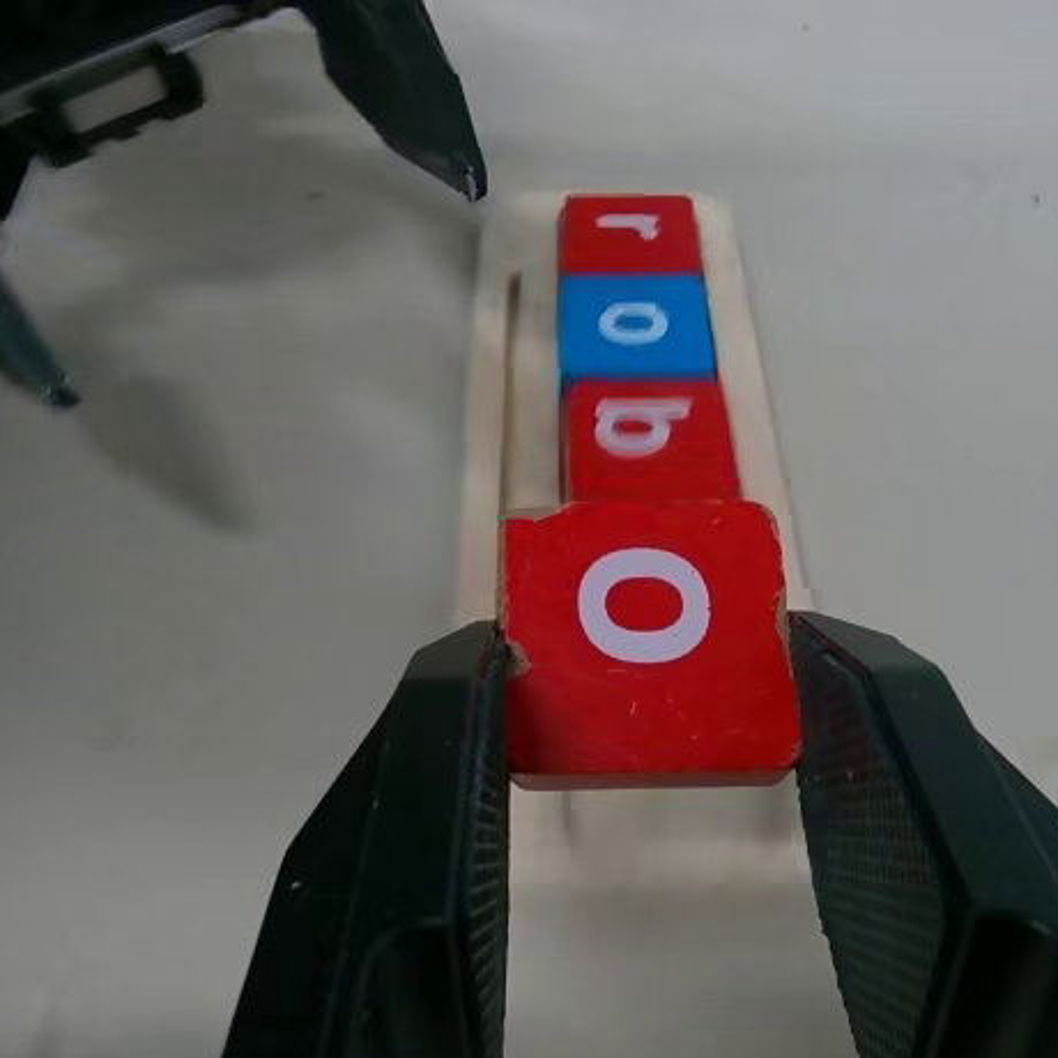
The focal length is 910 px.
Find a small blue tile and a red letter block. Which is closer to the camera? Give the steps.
Small blue tile: pixel (629, 327), depth ≈ 19.0 cm
Red letter block: pixel (645, 608), depth ≈ 9.6 cm
Depths: 9.6 < 19.0
Closer: red letter block
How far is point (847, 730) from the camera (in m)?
0.080
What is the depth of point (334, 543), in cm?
17.0
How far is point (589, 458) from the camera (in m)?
0.170
